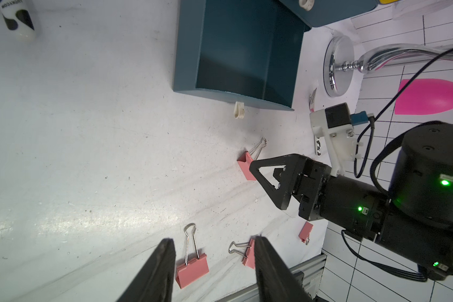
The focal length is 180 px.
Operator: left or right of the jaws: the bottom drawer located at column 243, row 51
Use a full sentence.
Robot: Relative to the gripper, the bottom drawer located at column 243, row 51 is on the right.
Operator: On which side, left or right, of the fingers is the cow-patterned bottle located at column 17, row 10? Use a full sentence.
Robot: Compared with the jaws, the cow-patterned bottle located at column 17, row 10 is off to the left.
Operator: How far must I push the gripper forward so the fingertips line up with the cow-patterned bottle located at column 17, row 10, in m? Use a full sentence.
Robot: Measured along the approach axis, the fingertips are short of the cow-patterned bottle located at column 17, row 10 by 0.101 metres.
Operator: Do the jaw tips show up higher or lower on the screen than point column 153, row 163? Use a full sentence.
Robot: The jaw tips are lower in the camera image.
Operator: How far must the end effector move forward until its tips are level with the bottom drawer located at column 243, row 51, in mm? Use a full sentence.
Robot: To be level with the bottom drawer located at column 243, row 51, the gripper must still advance 255 millimetres.
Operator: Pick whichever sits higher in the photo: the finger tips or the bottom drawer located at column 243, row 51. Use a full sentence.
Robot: The bottom drawer located at column 243, row 51 is higher in the photo.
